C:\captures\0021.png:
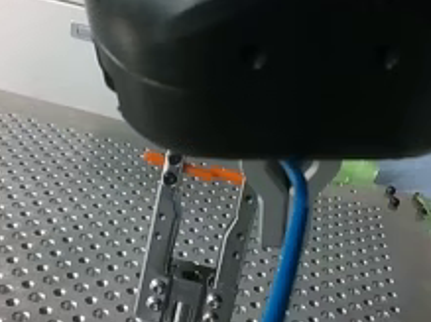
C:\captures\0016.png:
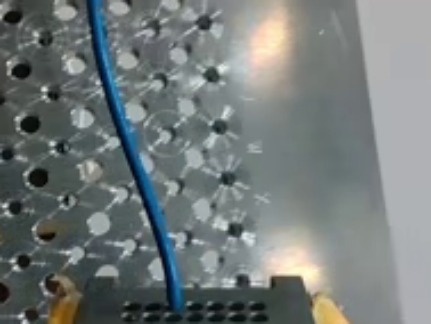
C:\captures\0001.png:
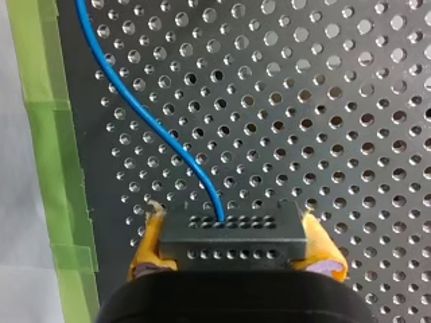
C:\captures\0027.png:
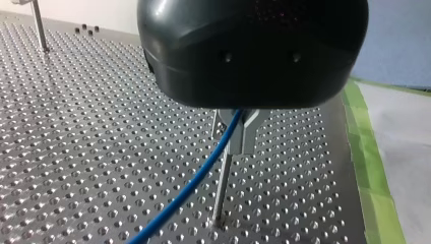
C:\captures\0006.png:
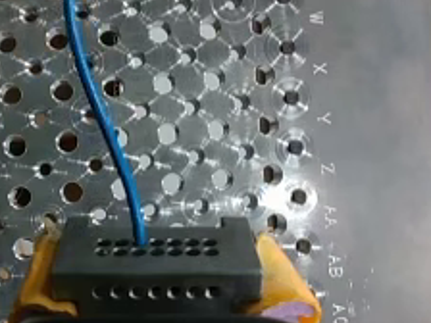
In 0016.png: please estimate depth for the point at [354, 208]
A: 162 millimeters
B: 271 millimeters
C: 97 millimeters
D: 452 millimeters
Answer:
B: 271 millimeters
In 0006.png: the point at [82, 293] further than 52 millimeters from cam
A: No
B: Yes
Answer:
B: Yes
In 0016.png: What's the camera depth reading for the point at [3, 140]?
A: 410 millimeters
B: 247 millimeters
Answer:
B: 247 millimeters
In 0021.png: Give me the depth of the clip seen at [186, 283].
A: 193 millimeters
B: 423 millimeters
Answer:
A: 193 millimeters
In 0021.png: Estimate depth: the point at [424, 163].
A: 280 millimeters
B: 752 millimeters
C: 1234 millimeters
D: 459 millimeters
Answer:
B: 752 millimeters
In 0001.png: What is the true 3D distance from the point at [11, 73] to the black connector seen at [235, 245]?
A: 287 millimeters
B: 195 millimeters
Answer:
A: 287 millimeters
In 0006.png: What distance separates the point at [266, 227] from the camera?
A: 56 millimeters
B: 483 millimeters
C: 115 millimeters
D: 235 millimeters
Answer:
D: 235 millimeters
